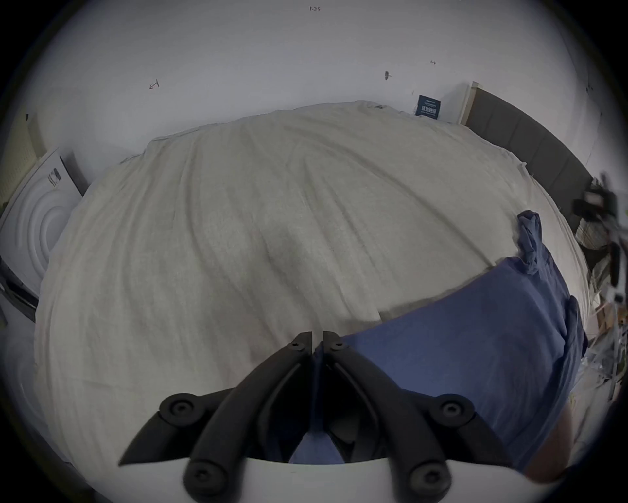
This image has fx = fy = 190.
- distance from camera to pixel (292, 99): 58.9cm.
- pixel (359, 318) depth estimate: 15.0cm.
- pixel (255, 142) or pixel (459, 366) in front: Pixel (459, 366).
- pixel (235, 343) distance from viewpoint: 13.4cm.
